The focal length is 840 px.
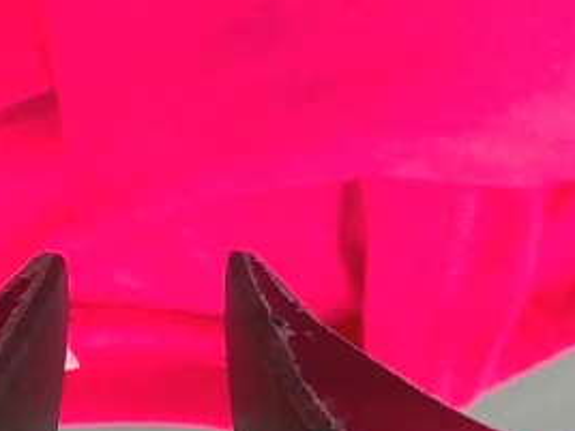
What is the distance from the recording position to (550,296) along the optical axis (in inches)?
8.78

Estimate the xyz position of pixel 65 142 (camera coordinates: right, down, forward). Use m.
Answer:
(-0.044, -0.014, 0.163)

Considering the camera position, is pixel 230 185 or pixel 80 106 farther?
pixel 230 185

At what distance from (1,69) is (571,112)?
0.377 ft

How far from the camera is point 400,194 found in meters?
0.20

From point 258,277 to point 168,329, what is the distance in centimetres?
7.9

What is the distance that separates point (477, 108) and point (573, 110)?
22 mm

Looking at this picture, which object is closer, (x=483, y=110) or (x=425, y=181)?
(x=483, y=110)

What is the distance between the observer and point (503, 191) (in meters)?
0.20

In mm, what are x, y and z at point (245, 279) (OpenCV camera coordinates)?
(-7, 10, 131)

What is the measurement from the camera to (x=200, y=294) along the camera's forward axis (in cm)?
20.6

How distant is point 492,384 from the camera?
0.22 m

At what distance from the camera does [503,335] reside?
21.8 centimetres

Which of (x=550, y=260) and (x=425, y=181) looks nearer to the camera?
(x=425, y=181)

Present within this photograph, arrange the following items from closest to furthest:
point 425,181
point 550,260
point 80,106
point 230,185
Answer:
point 80,106
point 230,185
point 425,181
point 550,260

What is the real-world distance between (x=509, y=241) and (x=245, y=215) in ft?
0.20

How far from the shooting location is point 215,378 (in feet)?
0.69

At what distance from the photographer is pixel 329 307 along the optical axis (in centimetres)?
21.9

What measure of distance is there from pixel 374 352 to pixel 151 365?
56mm

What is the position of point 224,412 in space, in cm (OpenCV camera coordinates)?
(-1.6, 4.8, 20.7)

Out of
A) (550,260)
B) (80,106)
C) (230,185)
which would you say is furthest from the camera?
(550,260)

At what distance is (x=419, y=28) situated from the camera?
0.528ft
